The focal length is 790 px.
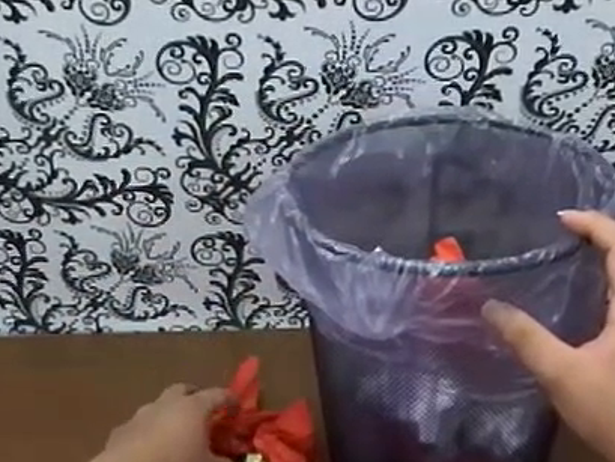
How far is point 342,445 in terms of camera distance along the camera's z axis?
62.2 cm

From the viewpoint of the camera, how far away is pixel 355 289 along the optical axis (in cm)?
46.6

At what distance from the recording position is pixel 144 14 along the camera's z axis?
2.335ft

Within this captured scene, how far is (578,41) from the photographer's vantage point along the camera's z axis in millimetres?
692

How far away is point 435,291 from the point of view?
0.45m

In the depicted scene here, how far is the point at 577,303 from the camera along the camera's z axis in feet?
1.52
